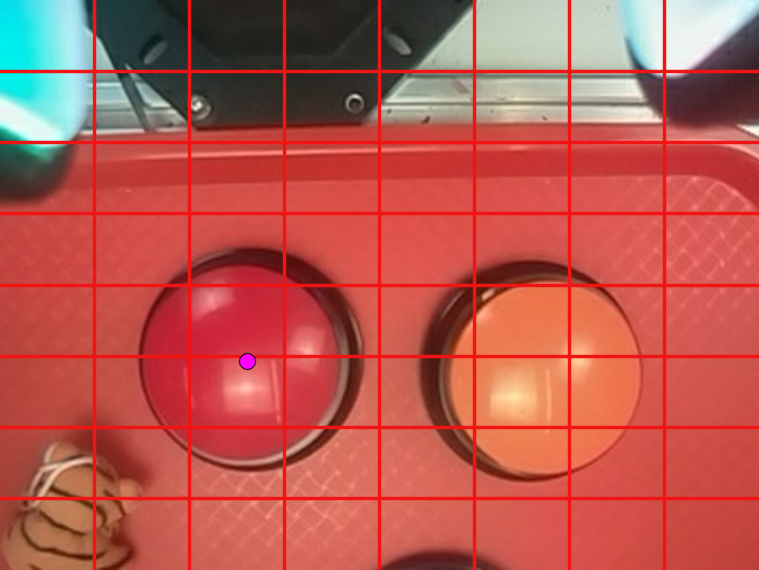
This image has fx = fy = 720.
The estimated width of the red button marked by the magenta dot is 83 mm.
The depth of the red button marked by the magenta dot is 263 mm.
